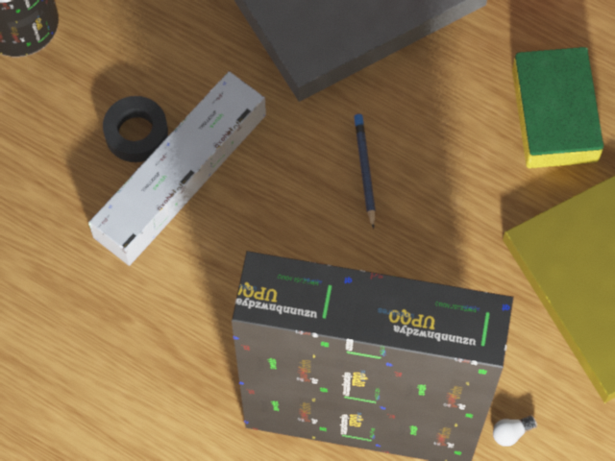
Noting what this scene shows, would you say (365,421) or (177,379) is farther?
(177,379)

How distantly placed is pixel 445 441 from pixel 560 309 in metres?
0.172

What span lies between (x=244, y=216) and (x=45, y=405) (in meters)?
0.239

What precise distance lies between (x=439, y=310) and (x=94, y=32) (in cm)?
54.5

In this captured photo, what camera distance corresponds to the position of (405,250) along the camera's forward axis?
1.538 m

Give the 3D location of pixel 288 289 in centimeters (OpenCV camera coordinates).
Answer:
(-1.3, 4.1, 122.7)

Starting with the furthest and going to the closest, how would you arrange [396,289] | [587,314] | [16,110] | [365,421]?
1. [16,110]
2. [587,314]
3. [365,421]
4. [396,289]

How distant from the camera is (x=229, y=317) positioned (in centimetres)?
151.5

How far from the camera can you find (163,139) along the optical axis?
1.563 meters

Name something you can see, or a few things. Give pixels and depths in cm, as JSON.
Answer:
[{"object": "bulb", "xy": [512, 429], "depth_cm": 145.6}]

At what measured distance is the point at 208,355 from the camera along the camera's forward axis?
150.2 cm

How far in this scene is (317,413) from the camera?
1.396 metres

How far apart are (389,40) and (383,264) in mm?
206

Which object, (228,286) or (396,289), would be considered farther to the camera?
(228,286)

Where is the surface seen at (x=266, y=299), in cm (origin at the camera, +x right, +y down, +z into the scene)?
(-2.8, 4.8, 122.4)

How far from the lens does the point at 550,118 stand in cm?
154.8

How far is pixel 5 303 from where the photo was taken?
4.987ft

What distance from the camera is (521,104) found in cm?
156.3
